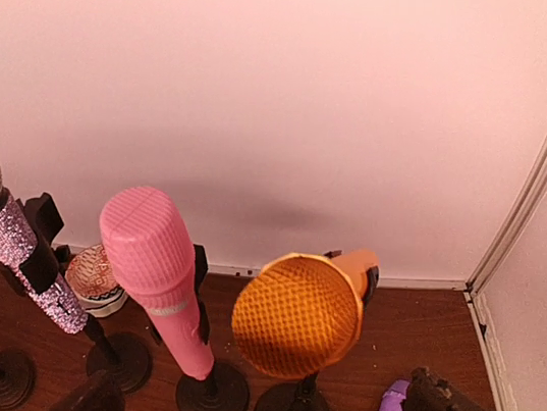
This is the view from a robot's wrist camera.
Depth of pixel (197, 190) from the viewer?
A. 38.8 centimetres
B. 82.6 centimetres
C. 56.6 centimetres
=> C. 56.6 centimetres
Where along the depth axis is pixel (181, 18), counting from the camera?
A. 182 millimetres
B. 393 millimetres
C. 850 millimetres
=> B. 393 millimetres
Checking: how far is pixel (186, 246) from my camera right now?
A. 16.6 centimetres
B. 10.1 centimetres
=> A. 16.6 centimetres
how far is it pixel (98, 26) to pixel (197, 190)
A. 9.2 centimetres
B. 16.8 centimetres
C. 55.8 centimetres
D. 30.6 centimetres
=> D. 30.6 centimetres
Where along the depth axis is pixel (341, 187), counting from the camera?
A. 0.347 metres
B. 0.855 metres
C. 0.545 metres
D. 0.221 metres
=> C. 0.545 metres
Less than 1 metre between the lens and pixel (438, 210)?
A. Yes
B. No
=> A. Yes
